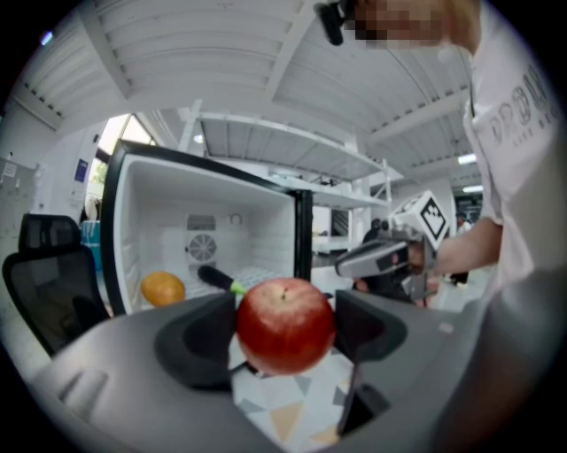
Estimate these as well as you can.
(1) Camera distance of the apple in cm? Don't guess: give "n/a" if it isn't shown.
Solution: Depth: 6.3 centimetres.
